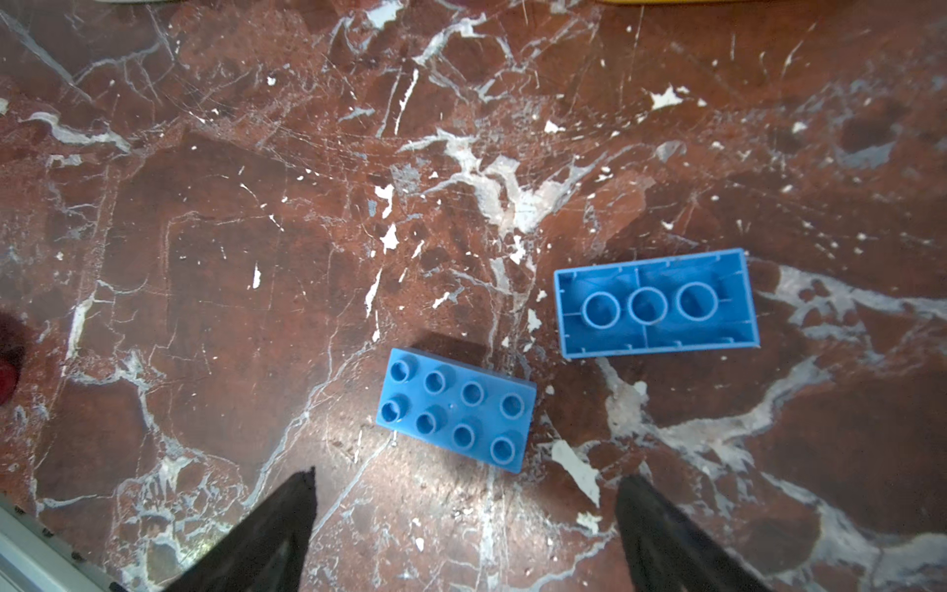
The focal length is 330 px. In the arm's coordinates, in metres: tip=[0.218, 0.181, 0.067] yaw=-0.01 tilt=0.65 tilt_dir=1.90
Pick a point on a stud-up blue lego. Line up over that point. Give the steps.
Stud-up blue lego: at (456, 415)
Going straight down, the gripper lands at: (481, 448)
Offset right in the picture ≈ -0.010 m
Offset up in the picture ≈ 0.012 m
Picture right, in the arm's axes = (cos(yaw), sin(yaw)) = (cos(-0.01), sin(-0.01)) = (1.000, -0.010)
Picture up, in the arm's axes = (-sin(yaw), cos(yaw)) = (0.010, 1.000)
Move = offset right × picture right + offset up × picture up = -0.010 × (1.000, -0.010) + 0.012 × (0.010, 1.000) = (-0.010, 0.012) m
Target = tip + move = (0.218, 0.181) + (-0.010, 0.012) = (0.208, 0.193) m
Length of the move = √((-0.010)² + 0.012²) = 0.016 m
Lined up before moving (within 0.02 m)? 0.016 < 0.02, so yes
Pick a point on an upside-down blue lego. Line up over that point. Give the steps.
Upside-down blue lego: at (656, 302)
Going straight down, the gripper lands at: (481, 448)
Offset right in the picture ≈ 0.066 m
Offset up in the picture ≈ 0.052 m
Picture right, in the arm's axes = (cos(yaw), sin(yaw)) = (cos(-0.01), sin(-0.01)) = (1.000, -0.010)
Picture up, in the arm's axes = (-sin(yaw), cos(yaw)) = (0.010, 1.000)
Move = offset right × picture right + offset up × picture up = 0.066 × (1.000, -0.010) + 0.052 × (0.010, 1.000) = (0.067, 0.051) m
Target = tip + move = (0.218, 0.181) + (0.067, 0.051) = (0.285, 0.232) m
Length of the move = √(0.067² + 0.051²) = 0.084 m
Lined up before moving (within 0.02 m)? 0.084 ≥ 0.02, so no
